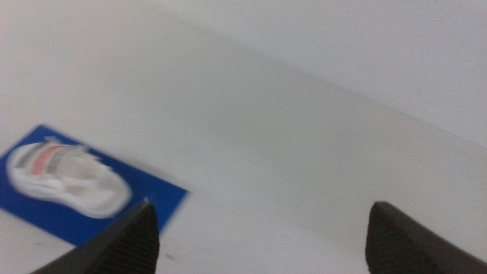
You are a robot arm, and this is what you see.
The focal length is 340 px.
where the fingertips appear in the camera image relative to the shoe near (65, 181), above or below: Below.
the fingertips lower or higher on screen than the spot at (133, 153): Lower.
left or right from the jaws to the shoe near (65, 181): Left.
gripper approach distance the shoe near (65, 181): 18.3 cm.
